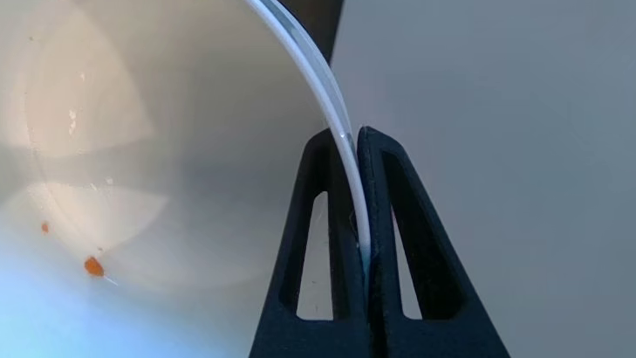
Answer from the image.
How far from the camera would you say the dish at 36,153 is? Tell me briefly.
About 181 millimetres.
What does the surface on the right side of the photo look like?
A plain, smooth grey surface
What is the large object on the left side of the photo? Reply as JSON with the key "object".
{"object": "white bowl or dish"}
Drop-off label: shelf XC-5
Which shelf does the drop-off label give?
The drop-off label gives shelf XC-5.
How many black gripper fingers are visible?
There are two black gripper fingers visible.
